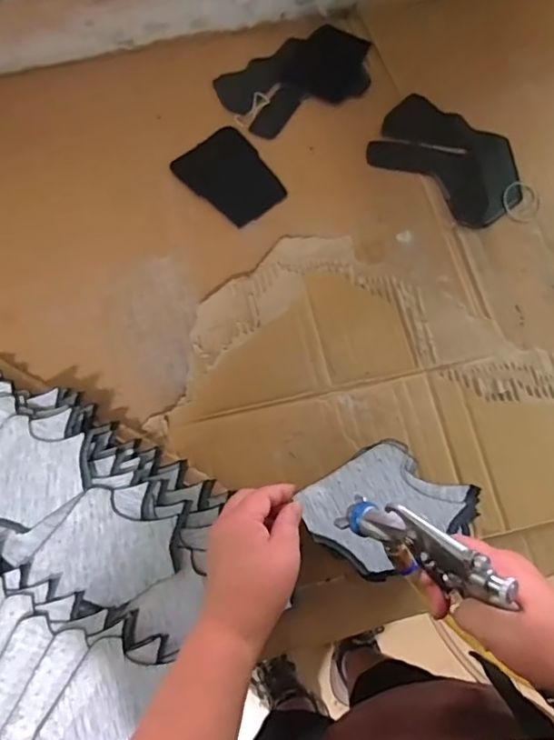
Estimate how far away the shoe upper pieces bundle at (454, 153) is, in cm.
65.7
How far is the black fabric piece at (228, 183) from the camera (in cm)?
64.3
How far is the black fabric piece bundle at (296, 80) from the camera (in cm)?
70.3
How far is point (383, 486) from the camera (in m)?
0.464
